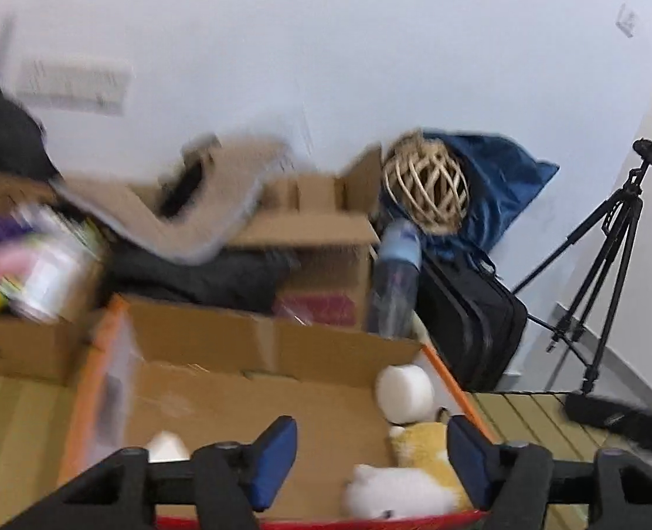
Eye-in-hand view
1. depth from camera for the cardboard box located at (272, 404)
410 millimeters.
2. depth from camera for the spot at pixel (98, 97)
769 millimeters.
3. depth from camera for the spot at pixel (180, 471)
90 millimeters.
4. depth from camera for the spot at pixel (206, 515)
68 millimeters.
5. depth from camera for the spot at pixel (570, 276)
1292 millimeters.
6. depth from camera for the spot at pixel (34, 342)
314 millimeters.
